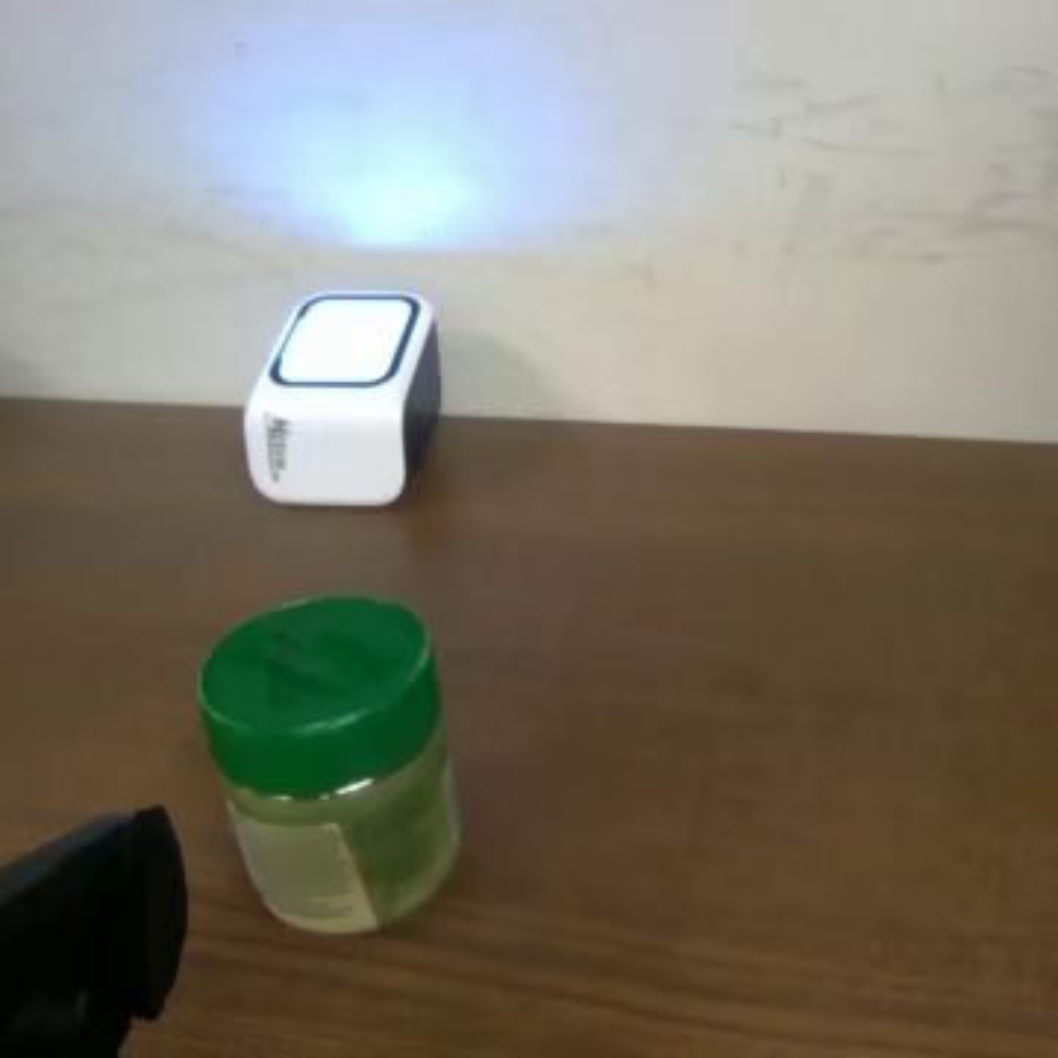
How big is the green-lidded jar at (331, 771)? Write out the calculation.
Real span ≈ 9.9 cm
Edge pixels: (304, 604), (358, 929)
Span in pixels = sqrt((358 - 304)^2 + (929 - 604)^2) = 329 px
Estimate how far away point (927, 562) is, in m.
0.48
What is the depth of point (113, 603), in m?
0.46
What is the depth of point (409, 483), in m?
0.55
